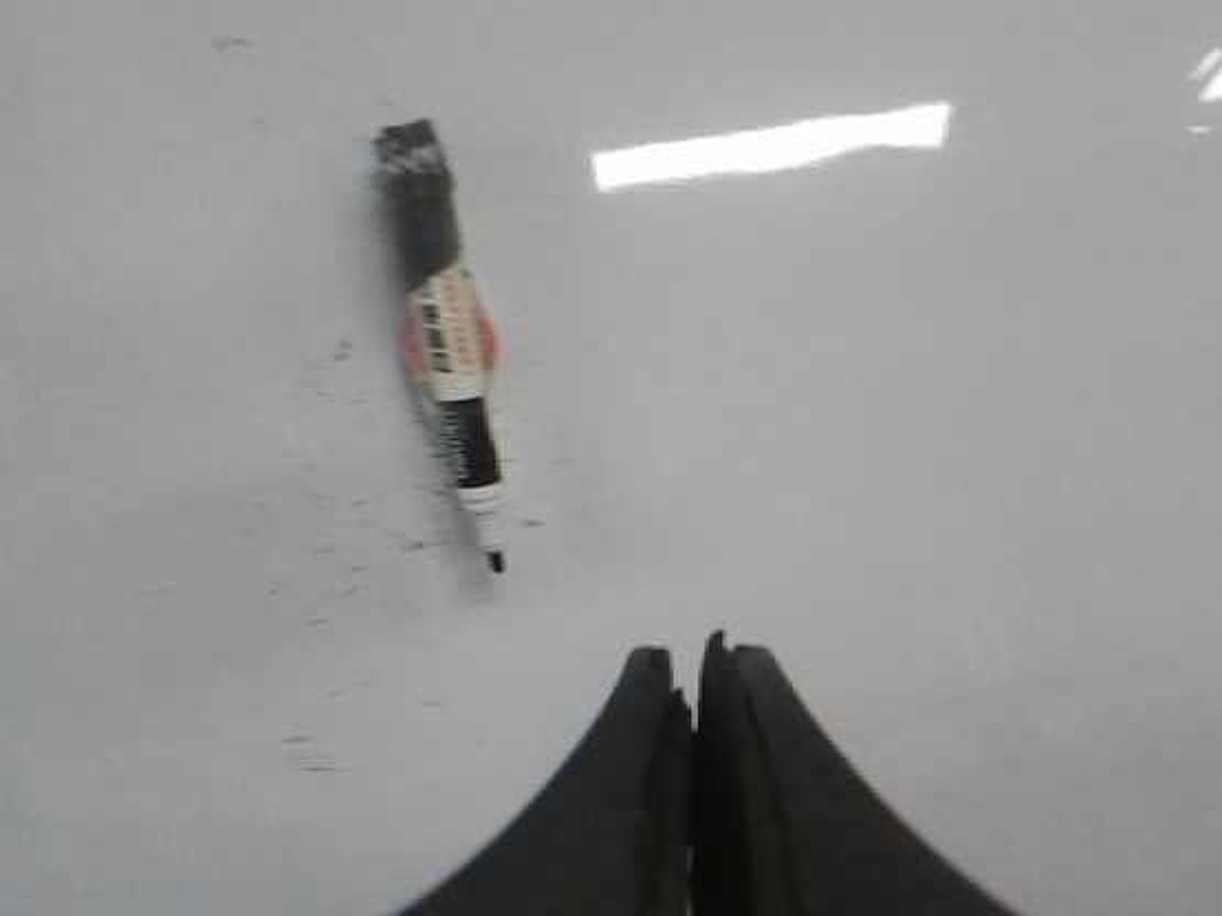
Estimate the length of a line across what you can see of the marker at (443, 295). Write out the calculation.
True size ≈ 13.6 cm
Opposite edges: (419, 122), (478, 543)
Size in the image = √((478 - 419)² + (543 - 122)²) = 425 px
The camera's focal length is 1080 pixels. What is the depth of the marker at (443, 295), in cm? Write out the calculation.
Depth = focal length × true size / size in the image = 1080 × 13.6 / 425 = 34.6 cm
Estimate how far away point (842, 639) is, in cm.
39.5
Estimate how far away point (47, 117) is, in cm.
31.7
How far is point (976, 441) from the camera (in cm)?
38.5
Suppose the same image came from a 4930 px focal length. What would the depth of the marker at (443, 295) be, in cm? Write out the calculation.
Depth = focal length × true size / size in the image = 4930 × 13.6 / 425 = 157.8 cm
